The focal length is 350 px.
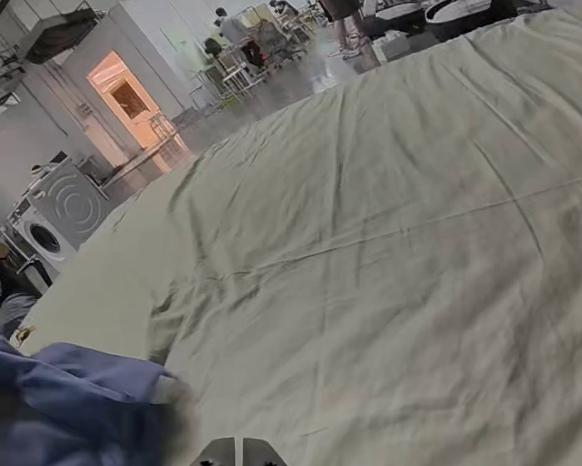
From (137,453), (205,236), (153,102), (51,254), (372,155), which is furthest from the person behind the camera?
(153,102)

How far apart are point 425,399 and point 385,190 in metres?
0.27

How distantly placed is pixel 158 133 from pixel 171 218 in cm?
668.3

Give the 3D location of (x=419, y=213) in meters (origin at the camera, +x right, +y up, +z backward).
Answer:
(0.138, 0.023, -0.367)

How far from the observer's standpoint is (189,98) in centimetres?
682.3

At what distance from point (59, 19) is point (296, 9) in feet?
14.91

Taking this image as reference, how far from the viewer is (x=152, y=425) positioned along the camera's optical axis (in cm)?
28.4

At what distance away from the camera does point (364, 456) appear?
0.20 metres

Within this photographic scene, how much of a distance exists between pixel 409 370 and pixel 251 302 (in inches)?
7.93

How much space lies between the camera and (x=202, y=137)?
494.9cm

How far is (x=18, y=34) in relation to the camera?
17.062 feet

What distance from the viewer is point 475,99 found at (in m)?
0.51

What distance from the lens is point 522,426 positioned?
0.540 ft

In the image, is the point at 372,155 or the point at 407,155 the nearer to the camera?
the point at 407,155

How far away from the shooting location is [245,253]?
475mm

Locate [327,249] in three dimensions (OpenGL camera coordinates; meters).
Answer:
(0.041, -0.018, -0.395)

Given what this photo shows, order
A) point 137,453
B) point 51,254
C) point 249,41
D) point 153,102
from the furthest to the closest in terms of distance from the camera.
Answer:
point 153,102 > point 249,41 > point 51,254 > point 137,453

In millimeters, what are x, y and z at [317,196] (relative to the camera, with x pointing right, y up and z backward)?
(38, 53, -504)

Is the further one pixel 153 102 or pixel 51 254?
pixel 153 102

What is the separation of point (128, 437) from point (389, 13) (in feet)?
13.56

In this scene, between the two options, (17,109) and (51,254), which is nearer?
(51,254)

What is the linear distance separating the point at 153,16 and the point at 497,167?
25.959ft

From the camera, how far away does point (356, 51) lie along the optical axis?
411.1 centimetres
